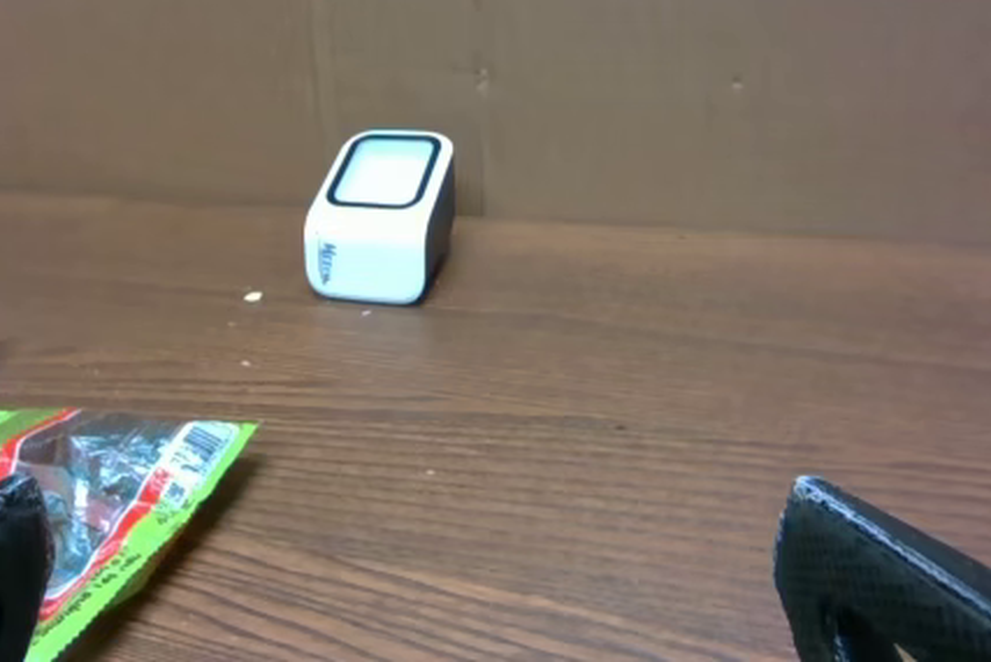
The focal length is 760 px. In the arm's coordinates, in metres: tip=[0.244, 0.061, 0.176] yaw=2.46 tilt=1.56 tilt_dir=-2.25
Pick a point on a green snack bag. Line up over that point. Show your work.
Green snack bag: pixel (124, 468)
Spot straight below the gripper: below the picture
Offset right in the picture ≈ -0.147 m
Offset up in the picture ≈ 0.200 m
Picture right, in the arm's axes = (cos(yaw), sin(yaw)) = (cos(2.46), sin(2.46)) = (-0.777, 0.630)
Picture up, in the arm's axes = (-sin(yaw), cos(yaw)) = (-0.630, -0.777)
Move = offset right · picture right + offset up · picture up = -0.147 · (-0.777, 0.630) + 0.200 · (-0.630, -0.777) = (-0.012, -0.248) m
Target = tip + move = (0.244, 0.061) + (-0.012, -0.248) = (0.232, -0.187) m
Length of the move = √((-0.012)² + (-0.248)²) = 0.248 m
Lined up to begin with (within 0.02 m)? 0.248 ≥ 0.02, so no
